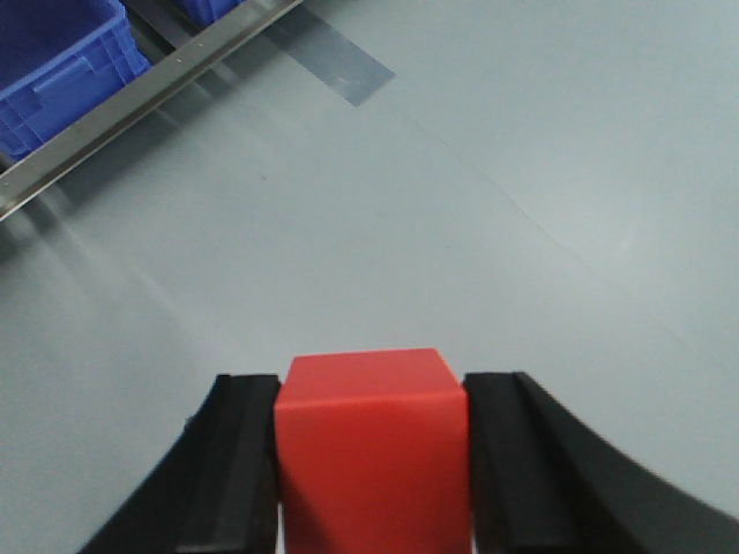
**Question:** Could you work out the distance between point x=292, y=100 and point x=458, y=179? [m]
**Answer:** 0.46 m

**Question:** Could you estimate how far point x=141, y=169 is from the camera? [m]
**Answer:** 1.35 m

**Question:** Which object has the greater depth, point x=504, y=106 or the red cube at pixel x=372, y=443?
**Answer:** point x=504, y=106

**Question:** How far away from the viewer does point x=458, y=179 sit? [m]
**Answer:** 1.24 m

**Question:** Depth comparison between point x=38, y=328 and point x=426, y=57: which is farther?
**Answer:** point x=426, y=57

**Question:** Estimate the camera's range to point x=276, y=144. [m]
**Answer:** 1.31 m

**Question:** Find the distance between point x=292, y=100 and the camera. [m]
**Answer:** 1.39 m

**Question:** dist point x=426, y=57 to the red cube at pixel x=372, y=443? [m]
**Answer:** 1.49 m

